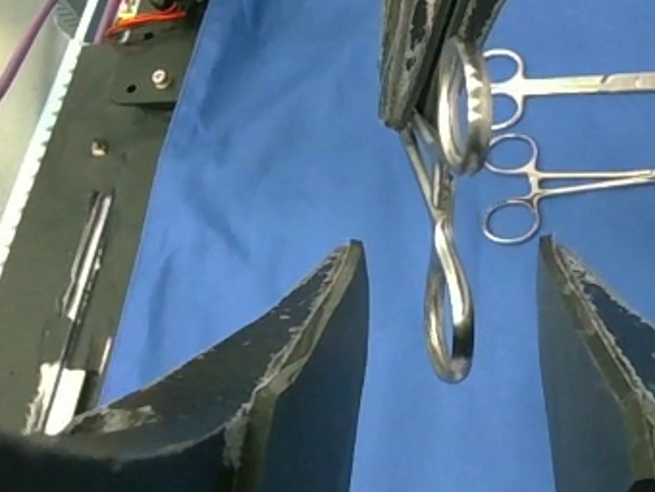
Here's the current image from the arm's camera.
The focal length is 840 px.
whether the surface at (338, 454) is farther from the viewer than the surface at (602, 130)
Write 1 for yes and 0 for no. 0
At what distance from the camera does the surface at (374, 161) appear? About 44.2 centimeters
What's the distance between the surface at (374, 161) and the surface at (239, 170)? About 7.5 centimeters
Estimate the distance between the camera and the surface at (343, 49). About 47.7 centimeters
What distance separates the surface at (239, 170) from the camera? About 46.2 centimeters
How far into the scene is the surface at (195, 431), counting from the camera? About 7.3 centimeters
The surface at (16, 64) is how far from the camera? About 54.1 centimeters
